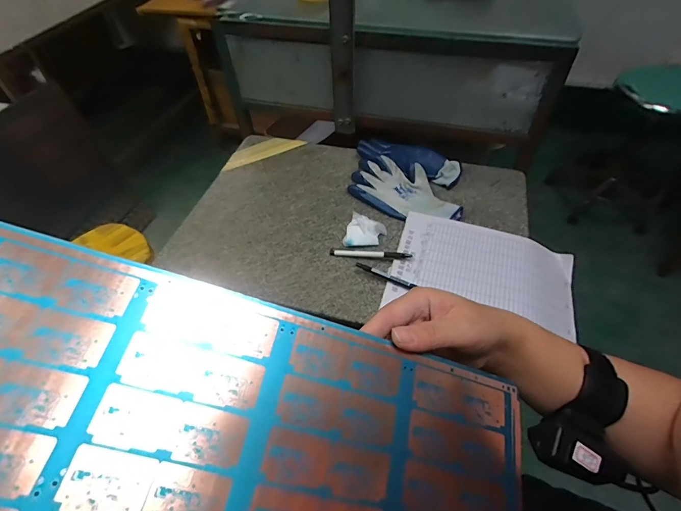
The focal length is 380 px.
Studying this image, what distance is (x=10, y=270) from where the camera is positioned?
0.680 feet

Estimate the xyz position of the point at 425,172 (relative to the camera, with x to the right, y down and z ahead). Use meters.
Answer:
(0.163, -0.159, 0.719)

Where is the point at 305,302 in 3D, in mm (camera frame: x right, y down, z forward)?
(-54, 72, 572)

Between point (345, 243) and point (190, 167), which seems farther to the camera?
point (190, 167)

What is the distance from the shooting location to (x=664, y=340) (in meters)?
1.072

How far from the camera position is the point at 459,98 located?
67.8 centimetres

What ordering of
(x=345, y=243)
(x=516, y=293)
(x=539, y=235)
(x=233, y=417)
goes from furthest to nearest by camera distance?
(x=539, y=235) > (x=345, y=243) > (x=516, y=293) > (x=233, y=417)

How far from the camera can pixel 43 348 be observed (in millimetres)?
196

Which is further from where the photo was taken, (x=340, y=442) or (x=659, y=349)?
(x=659, y=349)

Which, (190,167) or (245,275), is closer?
(245,275)

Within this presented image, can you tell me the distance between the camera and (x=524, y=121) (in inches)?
26.98

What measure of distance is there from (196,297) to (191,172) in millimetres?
1572

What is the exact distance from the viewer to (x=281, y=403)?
22.0 centimetres

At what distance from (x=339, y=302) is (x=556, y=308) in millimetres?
327

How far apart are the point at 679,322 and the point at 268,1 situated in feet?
4.657

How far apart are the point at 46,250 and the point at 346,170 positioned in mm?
607

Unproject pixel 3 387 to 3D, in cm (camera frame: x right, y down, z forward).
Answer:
(-16.5, 6.5, 18.4)

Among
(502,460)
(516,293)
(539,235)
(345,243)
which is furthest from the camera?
(539,235)

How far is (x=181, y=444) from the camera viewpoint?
0.195m

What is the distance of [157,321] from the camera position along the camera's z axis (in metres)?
0.218

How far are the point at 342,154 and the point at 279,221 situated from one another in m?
0.227

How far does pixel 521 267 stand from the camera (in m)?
0.587

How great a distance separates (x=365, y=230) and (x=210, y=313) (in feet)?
1.418
